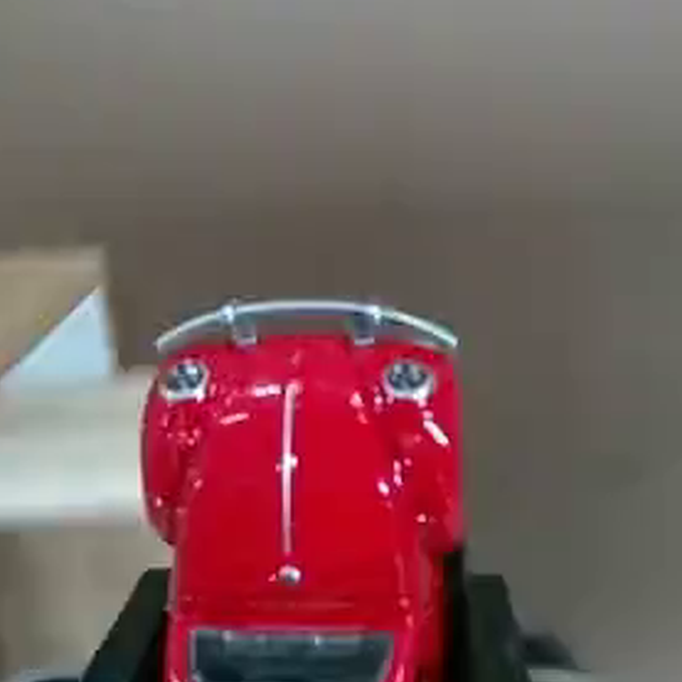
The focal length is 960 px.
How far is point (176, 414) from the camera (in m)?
0.135
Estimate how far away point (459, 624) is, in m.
0.133
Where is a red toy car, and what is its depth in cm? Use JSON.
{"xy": [301, 449], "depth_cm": 13.0}
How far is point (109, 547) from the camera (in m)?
0.282
